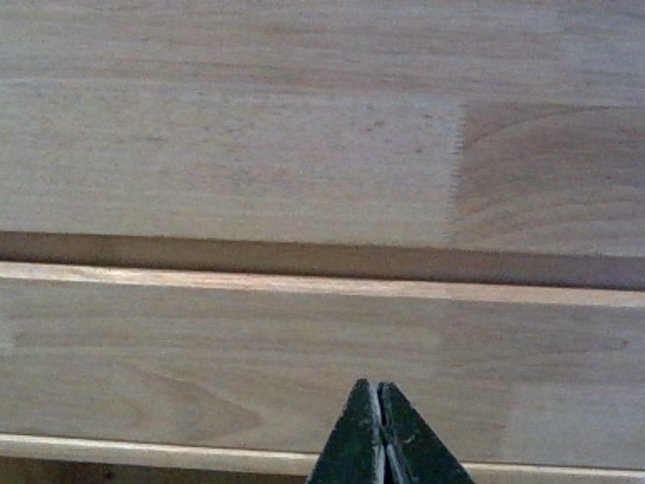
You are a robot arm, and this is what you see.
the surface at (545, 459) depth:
17 in
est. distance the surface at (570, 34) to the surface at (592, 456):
11 in
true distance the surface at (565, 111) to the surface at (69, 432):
14 in
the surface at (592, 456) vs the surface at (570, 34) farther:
the surface at (592, 456)
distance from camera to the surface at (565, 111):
12 in
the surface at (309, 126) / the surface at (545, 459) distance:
11 in
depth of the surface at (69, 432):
18 in
